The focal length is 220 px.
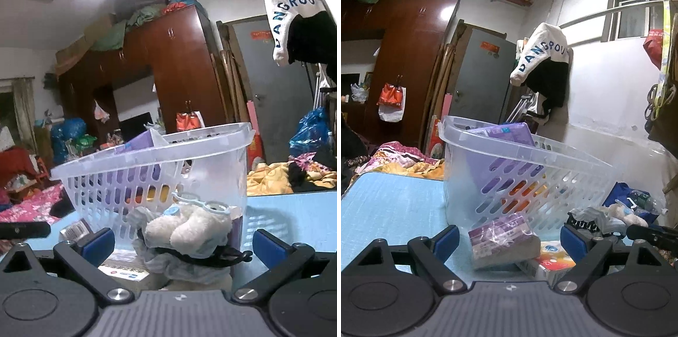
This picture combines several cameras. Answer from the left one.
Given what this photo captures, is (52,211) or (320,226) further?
(52,211)

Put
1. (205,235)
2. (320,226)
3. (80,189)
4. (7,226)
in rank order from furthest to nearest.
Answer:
(80,189) → (320,226) → (7,226) → (205,235)

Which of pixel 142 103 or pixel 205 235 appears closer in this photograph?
pixel 205 235

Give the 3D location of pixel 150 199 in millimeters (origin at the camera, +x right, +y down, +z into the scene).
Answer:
(-20, 33, 235)

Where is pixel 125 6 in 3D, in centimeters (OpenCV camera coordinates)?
(-66.8, -234.9, 249.1)

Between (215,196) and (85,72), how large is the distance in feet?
11.533

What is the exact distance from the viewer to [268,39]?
2.084 m

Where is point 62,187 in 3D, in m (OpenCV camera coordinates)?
(-0.999, 0.168, 1.883)

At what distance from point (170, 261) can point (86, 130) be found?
11.226 ft

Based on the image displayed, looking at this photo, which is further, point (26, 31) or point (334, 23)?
point (26, 31)

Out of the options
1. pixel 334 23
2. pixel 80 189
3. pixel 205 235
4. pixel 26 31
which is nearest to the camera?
pixel 205 235

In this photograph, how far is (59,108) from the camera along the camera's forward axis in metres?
3.606

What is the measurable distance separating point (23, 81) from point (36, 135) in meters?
1.079

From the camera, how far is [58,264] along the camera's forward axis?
0.075 metres

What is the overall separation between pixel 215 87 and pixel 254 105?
542 mm

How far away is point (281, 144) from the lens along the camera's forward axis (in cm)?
237.2

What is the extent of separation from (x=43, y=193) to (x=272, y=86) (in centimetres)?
280.7

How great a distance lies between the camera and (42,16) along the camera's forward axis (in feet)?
7.881

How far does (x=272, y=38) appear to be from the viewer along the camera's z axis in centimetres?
206.0

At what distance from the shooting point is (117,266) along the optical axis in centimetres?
18.4

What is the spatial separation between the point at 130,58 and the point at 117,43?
321 millimetres

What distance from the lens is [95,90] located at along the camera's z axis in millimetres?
3121

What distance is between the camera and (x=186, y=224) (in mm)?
139
